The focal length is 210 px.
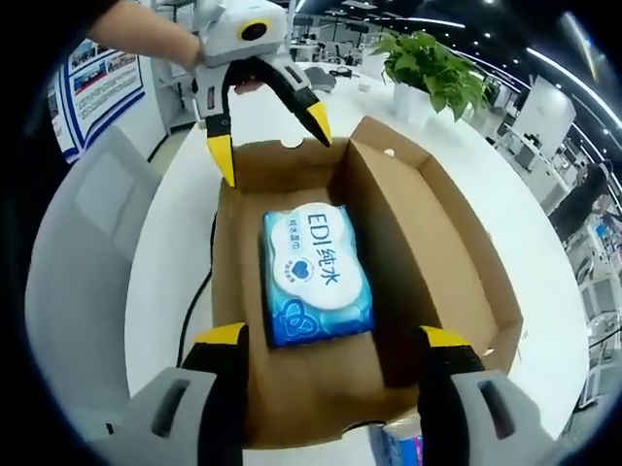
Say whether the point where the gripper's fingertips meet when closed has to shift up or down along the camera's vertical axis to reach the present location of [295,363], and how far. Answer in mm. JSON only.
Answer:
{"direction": "down", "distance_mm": 69}

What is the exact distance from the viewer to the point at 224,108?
13.4cm

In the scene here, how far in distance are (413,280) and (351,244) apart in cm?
6.7

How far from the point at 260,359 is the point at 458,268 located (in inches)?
8.89

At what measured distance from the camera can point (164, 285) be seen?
19.0 cm

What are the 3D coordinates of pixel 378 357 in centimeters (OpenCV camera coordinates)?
(5.3, 12.6, 18.3)

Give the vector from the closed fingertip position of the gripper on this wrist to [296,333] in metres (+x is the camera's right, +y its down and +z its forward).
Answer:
(-0.036, 0.021, 0.022)

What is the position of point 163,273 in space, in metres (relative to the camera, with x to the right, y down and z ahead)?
(-0.210, 0.046, 0.198)

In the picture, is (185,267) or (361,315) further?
(185,267)

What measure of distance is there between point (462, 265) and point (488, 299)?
0.071 meters

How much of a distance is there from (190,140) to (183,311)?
0.397m

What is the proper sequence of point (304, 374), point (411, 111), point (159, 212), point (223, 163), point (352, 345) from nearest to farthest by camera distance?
point (223, 163) → point (304, 374) → point (352, 345) → point (159, 212) → point (411, 111)

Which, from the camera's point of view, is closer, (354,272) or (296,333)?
(296,333)

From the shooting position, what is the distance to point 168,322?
16.7cm

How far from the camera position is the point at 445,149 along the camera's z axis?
0.487 metres

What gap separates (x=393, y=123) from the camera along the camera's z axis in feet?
1.683

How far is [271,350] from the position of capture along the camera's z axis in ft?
0.575

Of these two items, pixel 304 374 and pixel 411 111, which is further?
pixel 411 111

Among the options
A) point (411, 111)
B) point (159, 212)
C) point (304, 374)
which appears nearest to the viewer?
point (304, 374)

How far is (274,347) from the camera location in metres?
0.178

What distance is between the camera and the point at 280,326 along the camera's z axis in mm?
149

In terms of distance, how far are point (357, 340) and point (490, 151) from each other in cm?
92.4

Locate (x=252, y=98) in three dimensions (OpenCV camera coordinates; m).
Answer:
(-0.248, -0.457, 0.528)

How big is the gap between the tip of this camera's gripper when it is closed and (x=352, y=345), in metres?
0.084

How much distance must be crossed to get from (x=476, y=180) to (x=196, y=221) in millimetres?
623

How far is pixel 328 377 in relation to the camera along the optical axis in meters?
0.168

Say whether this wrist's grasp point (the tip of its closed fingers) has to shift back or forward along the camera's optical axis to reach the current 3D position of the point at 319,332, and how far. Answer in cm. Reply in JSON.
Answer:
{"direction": "forward", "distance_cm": 2.4}
